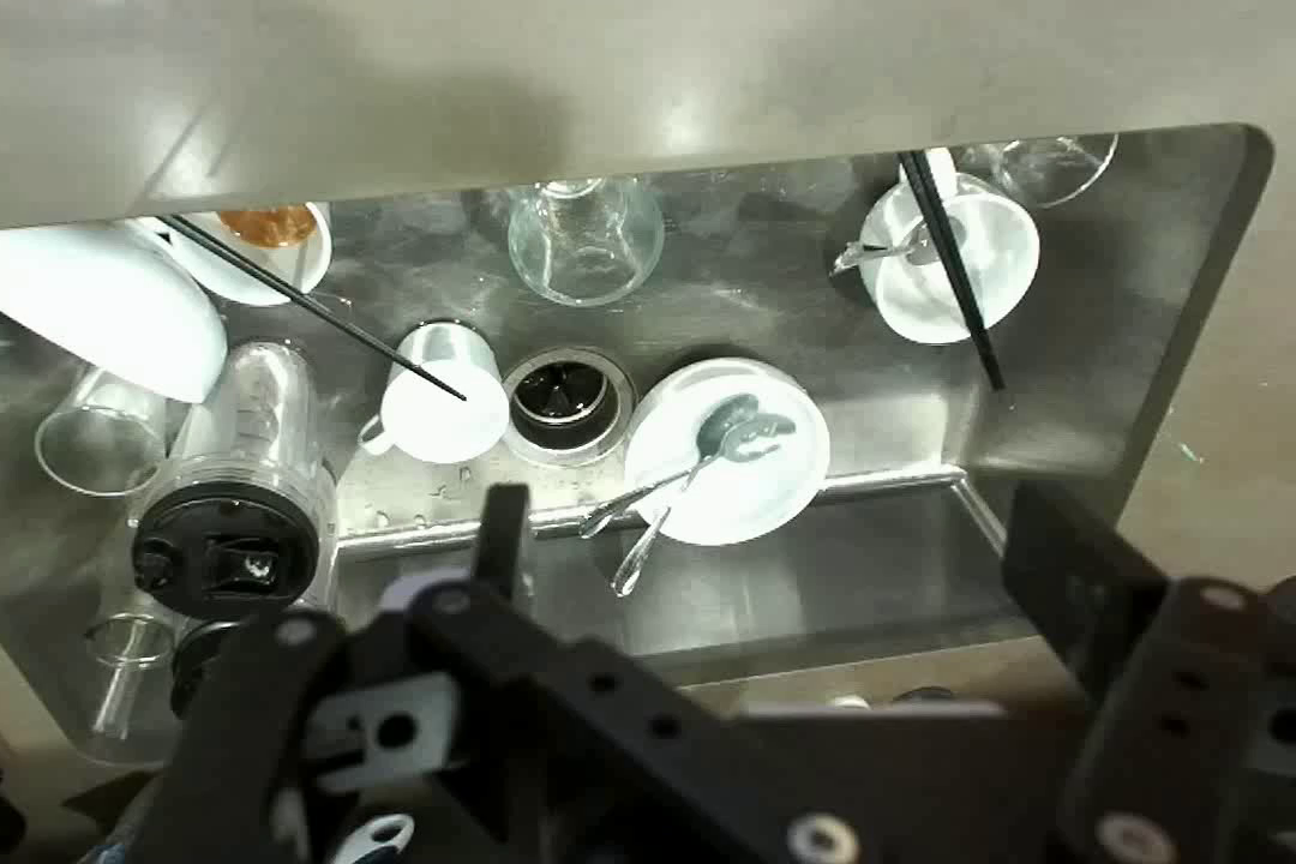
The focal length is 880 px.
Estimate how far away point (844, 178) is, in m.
0.626
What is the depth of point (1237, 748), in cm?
8.3
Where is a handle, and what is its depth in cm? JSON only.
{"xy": [378, 442], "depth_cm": 63.4}
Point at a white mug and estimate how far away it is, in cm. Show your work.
Location: (437, 427)
Opposite edges: (420, 460), (476, 334)
Size in pixels = √((476 − 420)² + (460 − 334)²) = 138 px
True size ≈ 10.0 cm
Depth = focal length × true size ÷ size in pixels = 880 × 10.0 ÷ 138 = 63.8 cm
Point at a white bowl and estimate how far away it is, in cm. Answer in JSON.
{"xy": [84, 280], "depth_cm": 45.6}
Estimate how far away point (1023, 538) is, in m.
0.155
